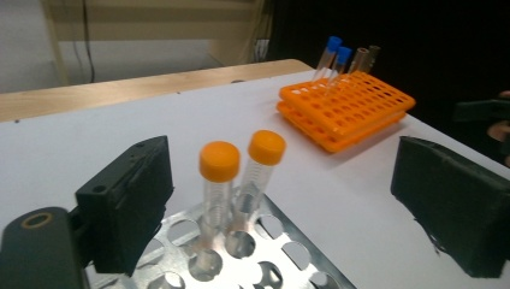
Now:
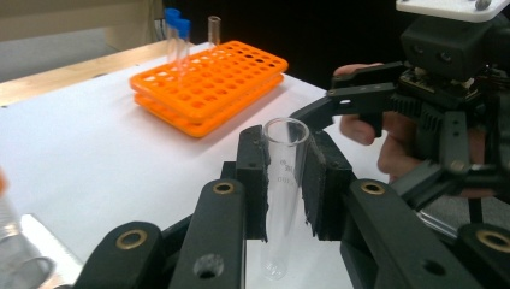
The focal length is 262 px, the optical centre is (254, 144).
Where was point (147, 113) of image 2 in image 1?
[285, 121]
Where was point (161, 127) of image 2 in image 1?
[296, 136]
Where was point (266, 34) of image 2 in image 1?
hidden
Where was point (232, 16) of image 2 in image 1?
hidden
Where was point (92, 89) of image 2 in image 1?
[237, 92]
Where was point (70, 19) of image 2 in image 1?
[190, 29]
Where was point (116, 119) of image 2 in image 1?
[259, 121]
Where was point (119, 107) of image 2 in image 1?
[260, 111]
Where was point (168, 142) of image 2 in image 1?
[304, 151]
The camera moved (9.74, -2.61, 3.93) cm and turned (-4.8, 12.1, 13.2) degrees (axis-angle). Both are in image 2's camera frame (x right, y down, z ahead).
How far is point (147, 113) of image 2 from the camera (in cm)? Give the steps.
Same point in image 1: (285, 121)
Lens distortion: small
Without the rotation = (285, 121) rotated by (4.8, -12.1, -13.2) degrees = (221, 99)
Shift in x = 221 - 147 = 74 px
Pixels from centre = 221 - 254 = -33 px
Depth = (focal length * move right - pixels from centre * move ahead) / shift = (262 * 9.74 - (-33) * 3.93) / 74 = (2551.88 - (-129.69)) / 74 = 2681.57 / 74 = 36.2 cm
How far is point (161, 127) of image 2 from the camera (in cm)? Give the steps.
Same point in image 1: (296, 136)
Lens distortion: small
Without the rotation = (296, 136) rotated by (4.8, -12.1, -13.2) degrees = (235, 111)
Shift in x = 235 - 161 = 74 px
Pixels from centre = 235 - 254 = -19 px
Depth = (focal length * move right - pixels from centre * move ahead) / shift = (262 * 9.74 - (-19) * 3.93) / 74 = (2551.88 - (-74.67)) / 74 = 2626.55 / 74 = 35.5 cm
